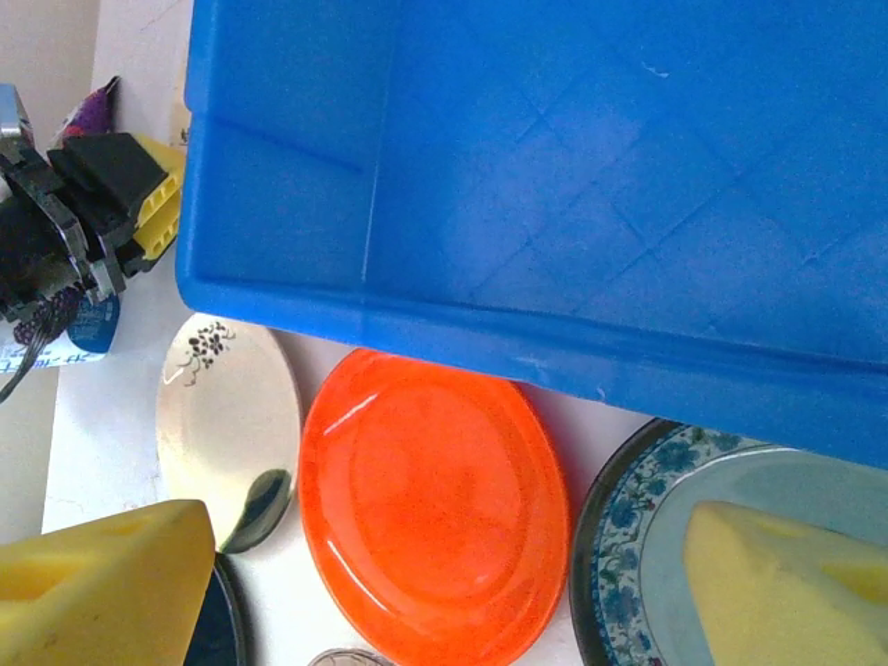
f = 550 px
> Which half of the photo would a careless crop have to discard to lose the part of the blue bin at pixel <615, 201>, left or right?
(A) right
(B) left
(A) right
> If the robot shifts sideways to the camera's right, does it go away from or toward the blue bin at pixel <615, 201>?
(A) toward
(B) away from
(A) toward
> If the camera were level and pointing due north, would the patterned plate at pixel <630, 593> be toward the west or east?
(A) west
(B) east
(B) east
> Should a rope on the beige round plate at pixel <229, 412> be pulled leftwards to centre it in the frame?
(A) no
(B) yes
(A) no
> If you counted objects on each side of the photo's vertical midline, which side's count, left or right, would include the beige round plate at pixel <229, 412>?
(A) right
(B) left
(B) left
